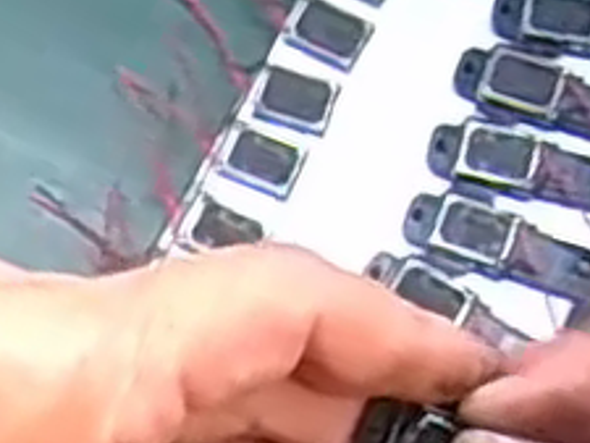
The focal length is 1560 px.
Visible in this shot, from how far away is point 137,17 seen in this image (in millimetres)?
352

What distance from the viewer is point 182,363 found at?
0.209 metres

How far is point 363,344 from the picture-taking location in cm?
22.8

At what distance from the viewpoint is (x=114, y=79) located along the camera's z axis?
1.142ft

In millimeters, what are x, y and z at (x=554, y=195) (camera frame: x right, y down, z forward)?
(55, -5, 329)

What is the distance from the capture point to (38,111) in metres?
0.348

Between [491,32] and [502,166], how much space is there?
1.24 inches

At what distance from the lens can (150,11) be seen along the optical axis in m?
0.353

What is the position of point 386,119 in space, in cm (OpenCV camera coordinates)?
(2.0, -2.2, 33.5)

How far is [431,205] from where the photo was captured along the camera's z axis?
326 mm

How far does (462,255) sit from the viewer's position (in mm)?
323

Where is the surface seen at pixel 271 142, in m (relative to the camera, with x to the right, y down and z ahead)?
(-0.005, -0.017, 0.332)

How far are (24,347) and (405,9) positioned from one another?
0.167 m

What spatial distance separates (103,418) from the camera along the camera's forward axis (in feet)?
0.664
